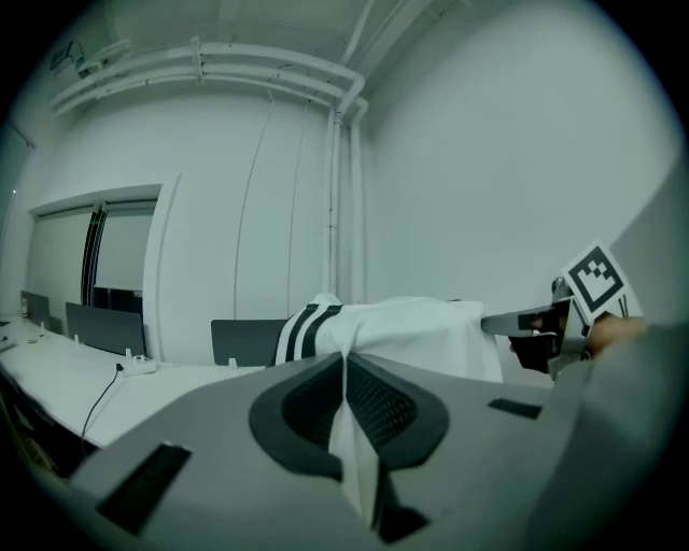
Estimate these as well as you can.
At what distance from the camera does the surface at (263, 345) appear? Approximately 717 millimetres
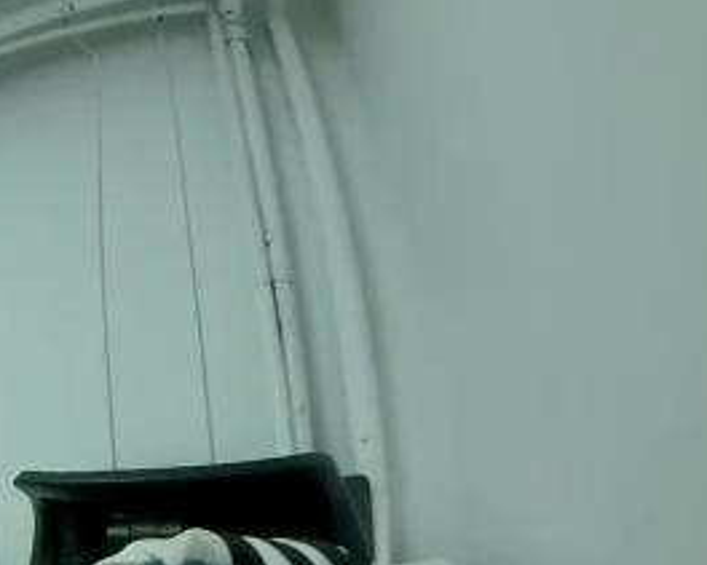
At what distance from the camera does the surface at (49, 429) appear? Approximately 924 millimetres
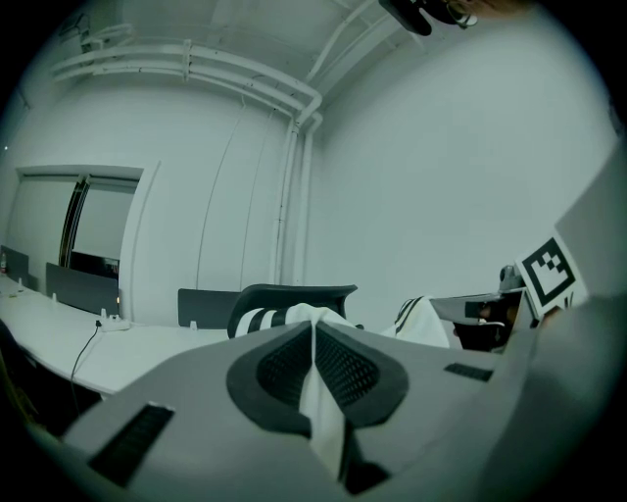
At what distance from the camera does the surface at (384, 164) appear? Approximately 918 millimetres
